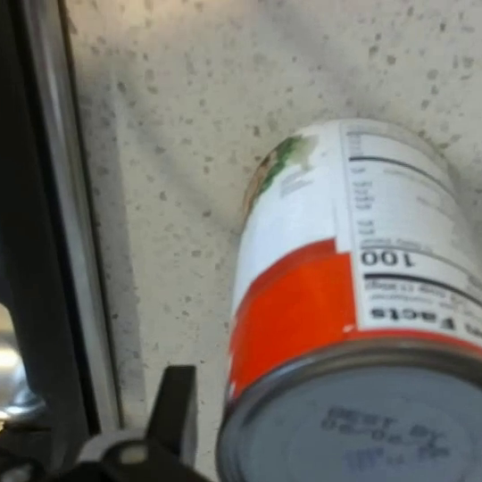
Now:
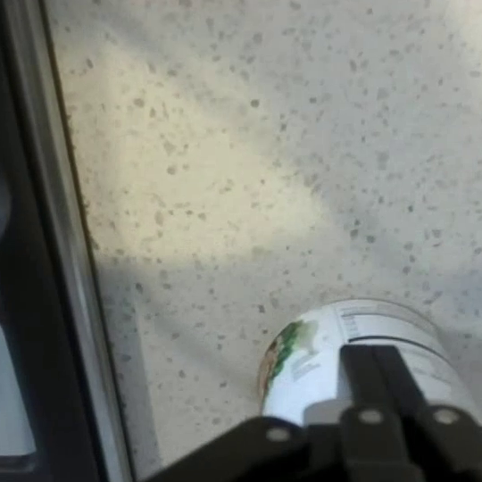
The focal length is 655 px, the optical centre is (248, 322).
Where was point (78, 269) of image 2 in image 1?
[50, 52]
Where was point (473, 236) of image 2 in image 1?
out of view
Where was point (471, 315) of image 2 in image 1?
out of view
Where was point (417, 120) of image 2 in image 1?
out of view
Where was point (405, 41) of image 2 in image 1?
out of view
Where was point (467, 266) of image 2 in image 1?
out of view
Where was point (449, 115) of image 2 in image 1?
out of view
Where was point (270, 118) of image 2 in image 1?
out of view
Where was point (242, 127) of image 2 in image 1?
out of view
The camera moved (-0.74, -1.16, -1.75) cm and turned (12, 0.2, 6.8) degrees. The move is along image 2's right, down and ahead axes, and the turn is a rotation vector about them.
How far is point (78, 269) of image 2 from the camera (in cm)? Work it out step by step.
In image 1: (50, 52)
Lens distortion: small
With the camera's turn undone = (50, 52) rotated by (-12, -0.2, -6.8) degrees = (38, 225)
Shift in y = 225 - 269 = -44 px
Pixels from centre = 225 - 322 = -97 px
Depth = (focal length · move down - pixels from centre · move ahead) / shift = (655 · (-1.16) - (-97) · (-1.75)) / (-44) = (-759.8 - 169.75) / (-44) = -929.55 / (-44) = 21.1 cm
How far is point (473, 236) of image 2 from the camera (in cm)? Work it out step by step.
In image 1: out of view, so can't triangulate
Depth ≈ 22.8 cm
